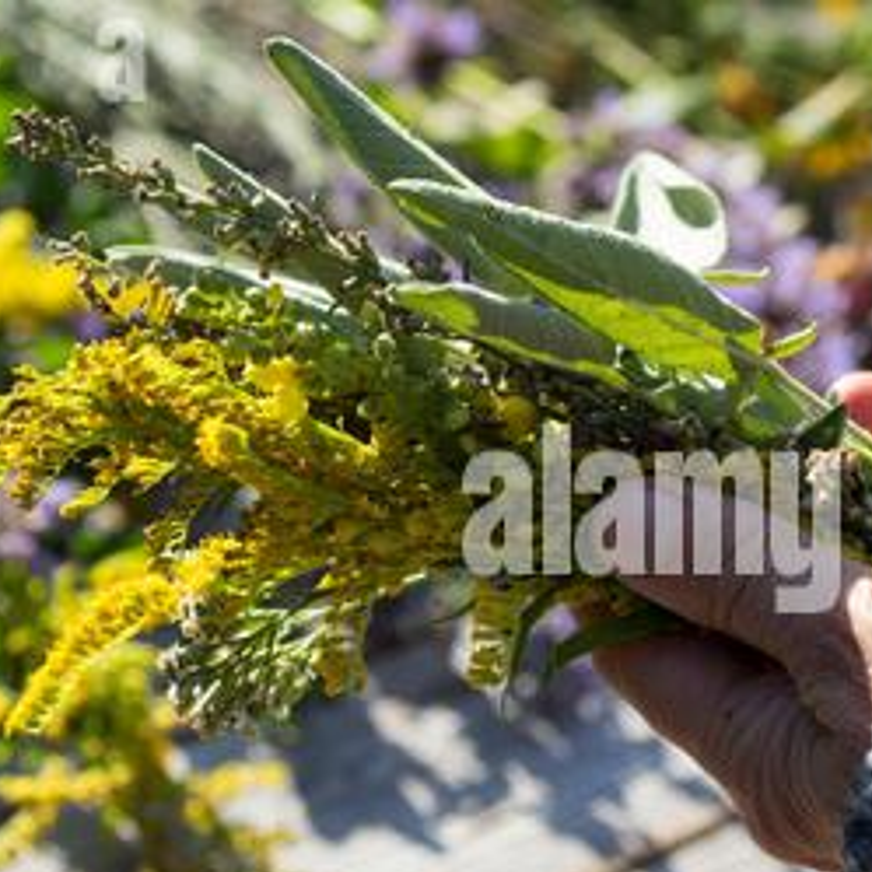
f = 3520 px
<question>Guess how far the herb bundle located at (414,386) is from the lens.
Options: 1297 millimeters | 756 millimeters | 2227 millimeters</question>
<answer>756 millimeters</answer>
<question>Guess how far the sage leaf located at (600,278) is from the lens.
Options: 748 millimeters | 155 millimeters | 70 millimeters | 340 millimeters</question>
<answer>748 millimeters</answer>
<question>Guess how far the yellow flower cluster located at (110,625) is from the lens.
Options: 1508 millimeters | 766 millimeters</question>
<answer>766 millimeters</answer>
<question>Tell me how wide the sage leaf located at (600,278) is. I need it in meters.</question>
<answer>0.021 meters</answer>
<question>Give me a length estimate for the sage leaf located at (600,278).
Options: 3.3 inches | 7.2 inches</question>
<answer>3.3 inches</answer>
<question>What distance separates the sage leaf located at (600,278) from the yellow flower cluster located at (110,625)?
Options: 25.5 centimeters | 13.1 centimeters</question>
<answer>13.1 centimeters</answer>
